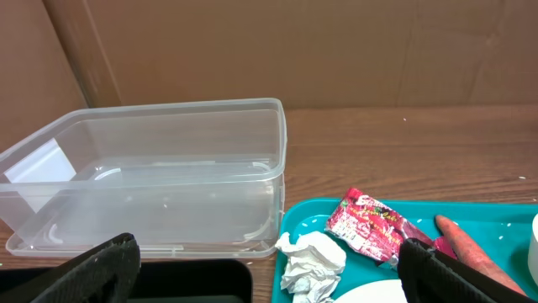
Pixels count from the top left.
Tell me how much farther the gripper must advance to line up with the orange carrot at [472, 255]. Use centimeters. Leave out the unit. 11
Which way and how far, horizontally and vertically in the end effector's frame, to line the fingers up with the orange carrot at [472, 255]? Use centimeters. 19 right / 12 down
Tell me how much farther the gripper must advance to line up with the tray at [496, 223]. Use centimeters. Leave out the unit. 17
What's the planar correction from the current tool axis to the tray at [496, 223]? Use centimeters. 25 right / 13 down
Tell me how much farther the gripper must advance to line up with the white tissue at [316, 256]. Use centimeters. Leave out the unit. 11
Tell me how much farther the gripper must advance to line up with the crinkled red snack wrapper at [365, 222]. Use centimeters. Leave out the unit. 16
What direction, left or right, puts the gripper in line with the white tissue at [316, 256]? right
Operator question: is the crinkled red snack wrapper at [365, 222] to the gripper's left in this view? no
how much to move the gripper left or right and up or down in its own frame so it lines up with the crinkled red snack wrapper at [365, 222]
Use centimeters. 10 right / 12 down
